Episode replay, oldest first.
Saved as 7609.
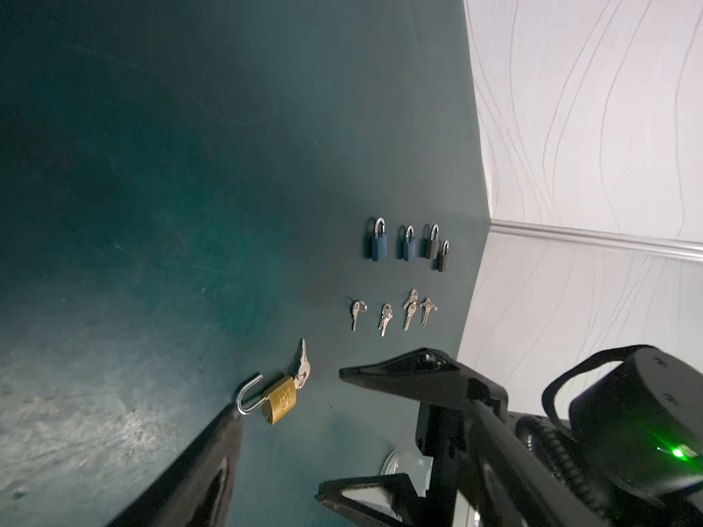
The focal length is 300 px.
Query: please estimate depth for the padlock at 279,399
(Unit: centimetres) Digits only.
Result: 22.7
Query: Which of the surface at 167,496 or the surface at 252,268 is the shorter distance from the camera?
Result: surface at 167,496
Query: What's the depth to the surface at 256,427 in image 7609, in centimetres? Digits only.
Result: 22.7
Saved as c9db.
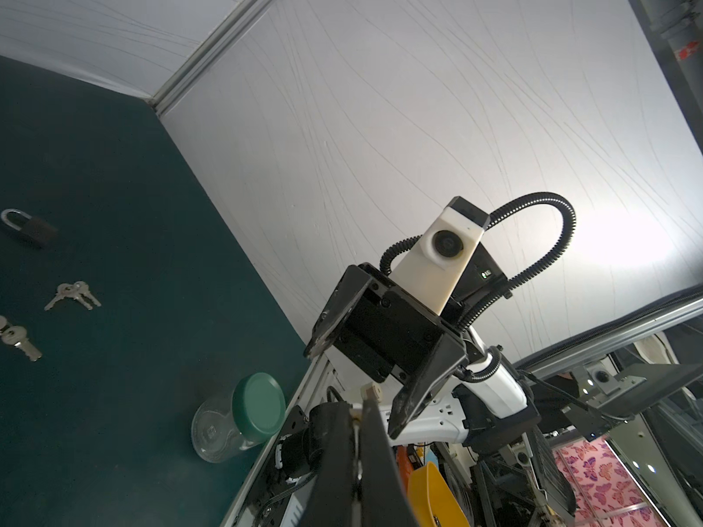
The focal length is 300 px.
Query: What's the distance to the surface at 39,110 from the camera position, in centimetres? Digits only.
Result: 46.0
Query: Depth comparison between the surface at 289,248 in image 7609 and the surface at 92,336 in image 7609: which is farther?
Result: surface at 289,248 in image 7609
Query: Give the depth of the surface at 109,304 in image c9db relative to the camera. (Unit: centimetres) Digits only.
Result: 41.5
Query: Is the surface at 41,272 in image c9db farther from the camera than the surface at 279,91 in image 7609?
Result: Yep.
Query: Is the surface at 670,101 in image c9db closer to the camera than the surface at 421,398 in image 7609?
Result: Nope.
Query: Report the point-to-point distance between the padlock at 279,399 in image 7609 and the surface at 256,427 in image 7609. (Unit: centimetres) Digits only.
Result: 2.6
